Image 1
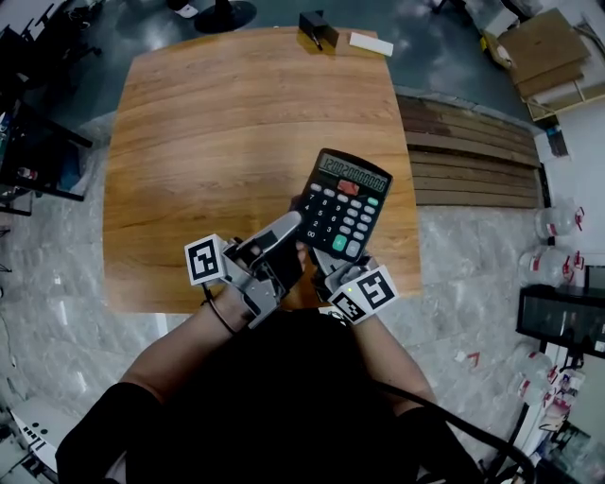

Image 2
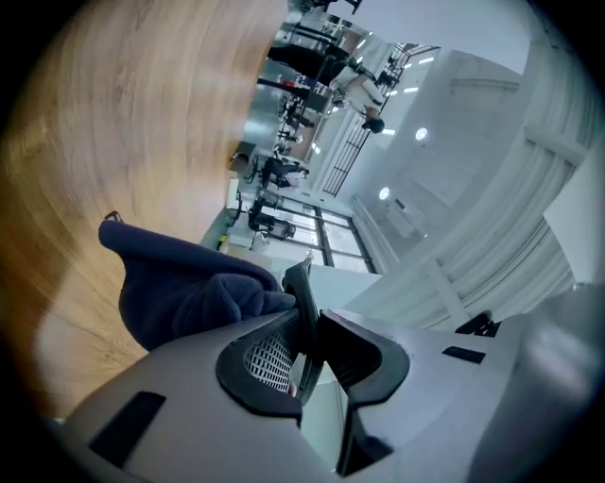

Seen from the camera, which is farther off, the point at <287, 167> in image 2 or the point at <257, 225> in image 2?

the point at <287, 167> in image 2

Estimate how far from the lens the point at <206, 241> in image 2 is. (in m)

1.65 meters

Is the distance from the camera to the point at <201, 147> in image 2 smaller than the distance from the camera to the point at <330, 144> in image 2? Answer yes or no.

yes

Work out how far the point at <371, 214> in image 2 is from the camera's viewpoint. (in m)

6.28 meters

